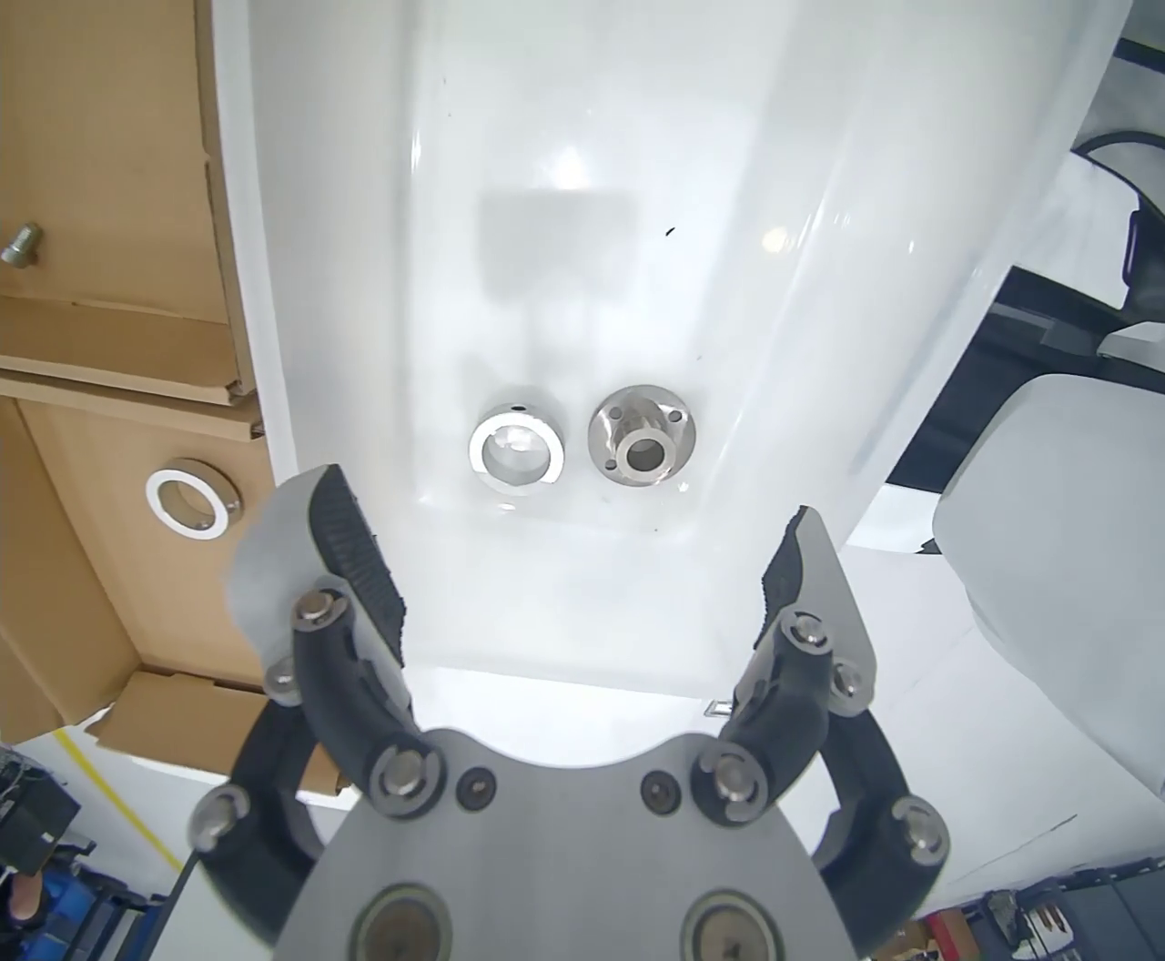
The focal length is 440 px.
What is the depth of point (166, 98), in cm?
15.6
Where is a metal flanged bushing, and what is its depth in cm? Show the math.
Position in the image: (641, 439)
Edges: (588, 435), (694, 435)
Span in the image = 694 − 588 = 106 px
Physical span ≈ 5.4 cm
Depth = focal length × physical span ÷ span in the image = 440 × 5.4 ÷ 106 = 22.4 cm
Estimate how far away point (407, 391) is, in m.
0.224
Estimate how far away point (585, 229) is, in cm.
18.4
